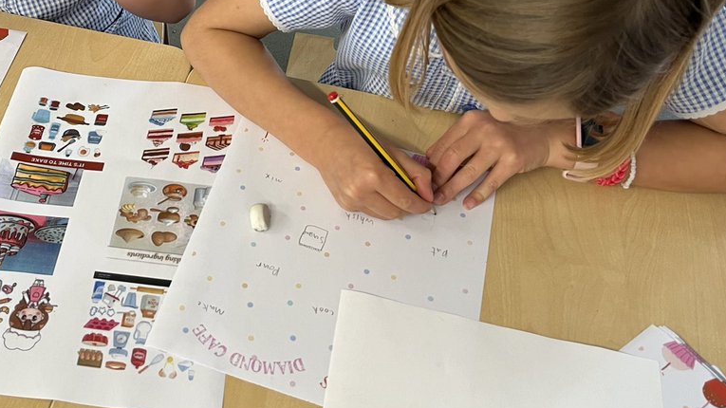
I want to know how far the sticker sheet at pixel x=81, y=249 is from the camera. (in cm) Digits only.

87.3

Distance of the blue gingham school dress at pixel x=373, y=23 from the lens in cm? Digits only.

102.3

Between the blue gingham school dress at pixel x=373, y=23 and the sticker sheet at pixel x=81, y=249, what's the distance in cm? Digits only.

33.1

